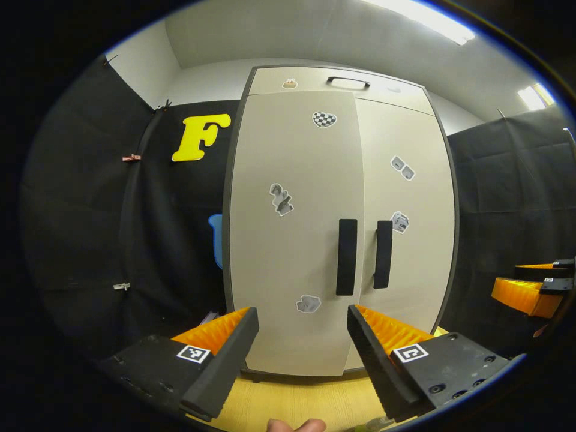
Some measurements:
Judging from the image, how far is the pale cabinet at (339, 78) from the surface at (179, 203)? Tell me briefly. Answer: The straight-line distance between the pale cabinet at (339, 78) and the surface at (179, 203) is 86.9 cm.
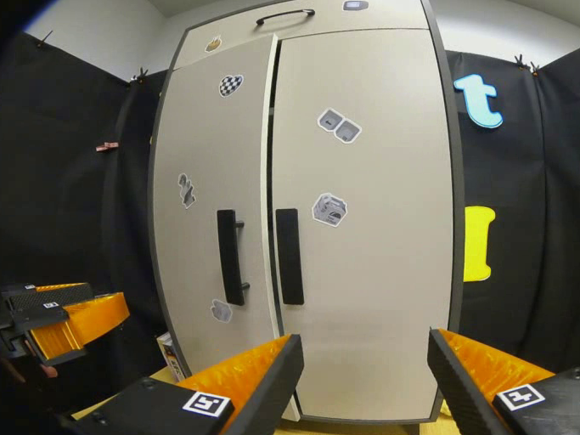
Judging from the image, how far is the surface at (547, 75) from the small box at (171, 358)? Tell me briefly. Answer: The straight-line distance between the surface at (547, 75) and the small box at (171, 358) is 182.5 cm.
